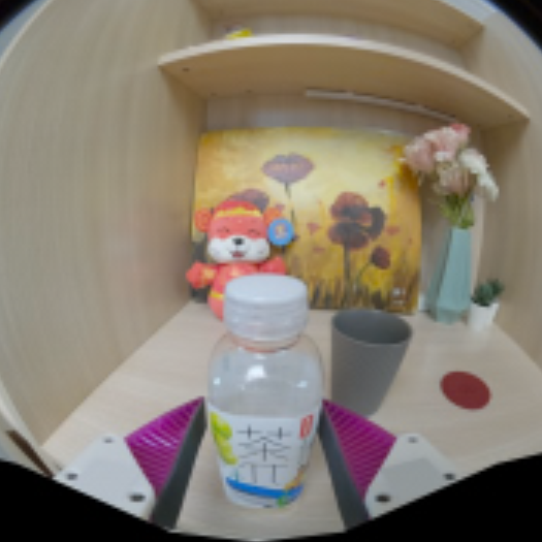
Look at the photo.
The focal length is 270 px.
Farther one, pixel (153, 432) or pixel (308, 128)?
Pixel (308, 128).

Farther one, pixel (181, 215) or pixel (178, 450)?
Pixel (181, 215).

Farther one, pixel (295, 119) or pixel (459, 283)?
Pixel (295, 119).

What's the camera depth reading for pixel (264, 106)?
About 57.2 cm.

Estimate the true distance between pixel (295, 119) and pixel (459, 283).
About 51.2 cm.

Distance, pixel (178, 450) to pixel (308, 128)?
About 61.1 cm.

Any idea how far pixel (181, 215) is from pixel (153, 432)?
About 49.1 cm.

